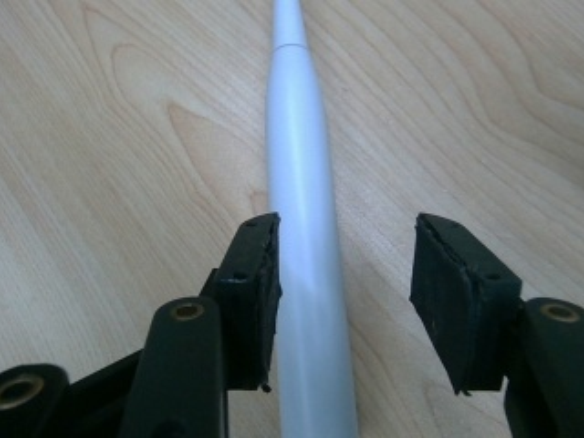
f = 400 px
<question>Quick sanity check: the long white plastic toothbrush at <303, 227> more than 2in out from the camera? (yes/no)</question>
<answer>yes</answer>
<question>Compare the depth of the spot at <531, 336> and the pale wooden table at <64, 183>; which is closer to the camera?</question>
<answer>the spot at <531, 336></answer>
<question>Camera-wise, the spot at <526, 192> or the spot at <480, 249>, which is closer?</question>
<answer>the spot at <480, 249></answer>
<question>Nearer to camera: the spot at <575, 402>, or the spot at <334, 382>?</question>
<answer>the spot at <575, 402></answer>
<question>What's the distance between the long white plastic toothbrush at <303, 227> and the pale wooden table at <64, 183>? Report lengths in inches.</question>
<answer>4.2in</answer>
